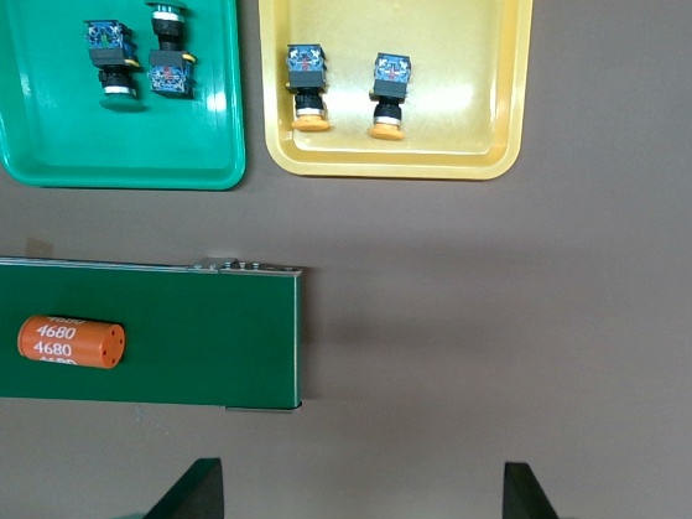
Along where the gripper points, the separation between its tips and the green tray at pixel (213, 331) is 34cm.
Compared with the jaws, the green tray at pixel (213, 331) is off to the left.
